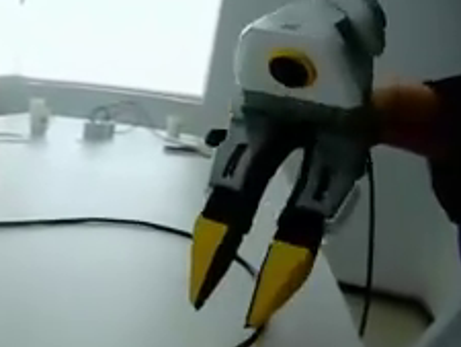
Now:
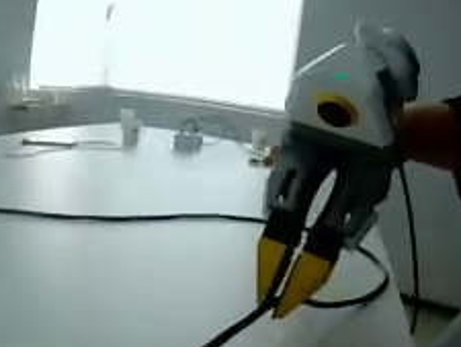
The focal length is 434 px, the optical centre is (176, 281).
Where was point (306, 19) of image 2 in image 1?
[227, 3]
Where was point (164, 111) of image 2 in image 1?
[76, 100]
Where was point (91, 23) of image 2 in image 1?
[4, 10]
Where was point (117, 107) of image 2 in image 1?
[27, 97]
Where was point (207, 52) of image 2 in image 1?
[123, 38]
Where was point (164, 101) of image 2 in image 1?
[77, 89]
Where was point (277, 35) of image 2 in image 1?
[196, 20]
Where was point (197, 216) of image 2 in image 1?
[110, 215]
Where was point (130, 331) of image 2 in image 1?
out of view
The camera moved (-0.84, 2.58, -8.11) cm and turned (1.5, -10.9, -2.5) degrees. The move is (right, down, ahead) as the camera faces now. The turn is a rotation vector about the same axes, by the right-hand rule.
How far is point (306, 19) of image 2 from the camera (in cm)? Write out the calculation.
In image 1: (227, 3)
Lens distortion: too large to triangulate
Depth ≈ 201.5 cm
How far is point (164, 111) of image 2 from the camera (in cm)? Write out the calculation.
In image 1: (76, 100)
Lens distortion: too large to triangulate
Depth ≈ 249.3 cm
